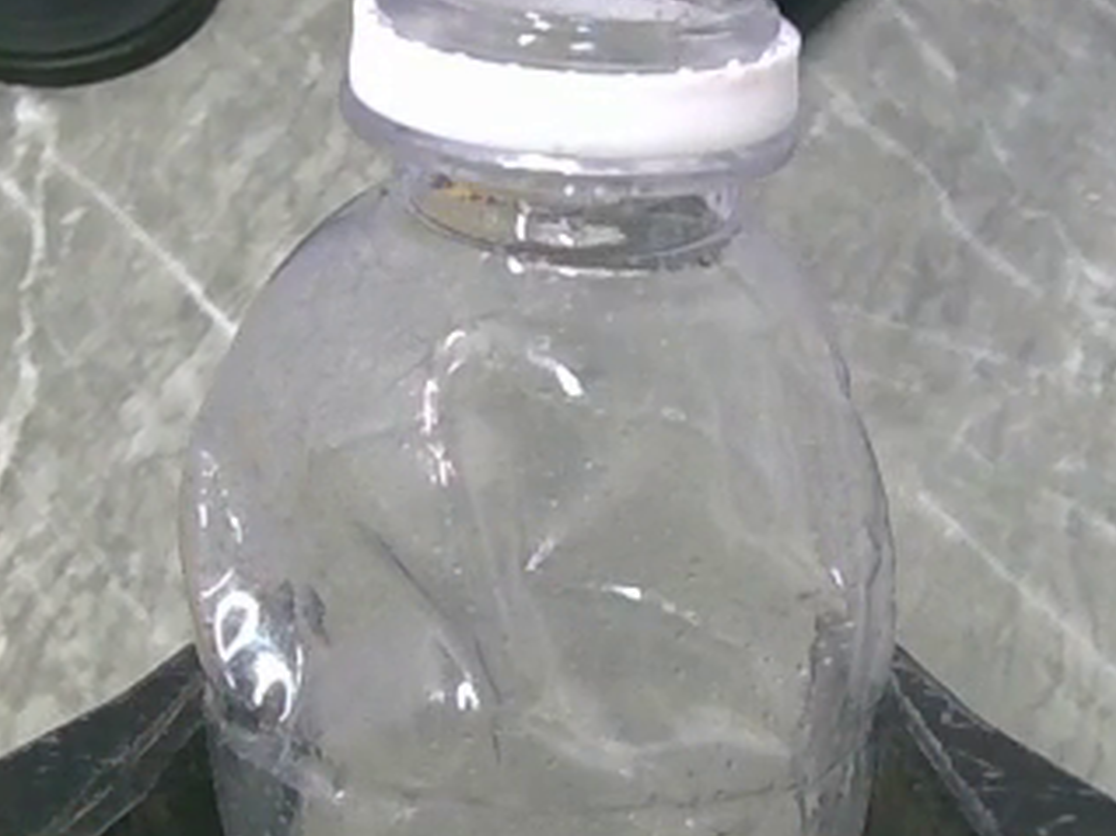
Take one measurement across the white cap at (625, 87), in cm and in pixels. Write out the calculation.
Actual size ≈ 3.0 cm
Endpoints: (349, 66), (796, 100)
Apparent size = √((796 − 349)² + (100 − 66)²) = 448 px
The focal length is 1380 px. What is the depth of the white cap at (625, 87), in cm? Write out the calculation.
Depth = focal length × actual size ÷ apparent size = 1380 × 3.0 ÷ 448 = 9.2 cm
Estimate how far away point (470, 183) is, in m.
0.09
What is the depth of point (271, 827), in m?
0.10
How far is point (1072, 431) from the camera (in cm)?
43.5
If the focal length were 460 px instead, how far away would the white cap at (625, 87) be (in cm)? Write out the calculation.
Depth = focal length × actual size ÷ apparent size = 460 × 3.0 ÷ 448 = 3.1 cm
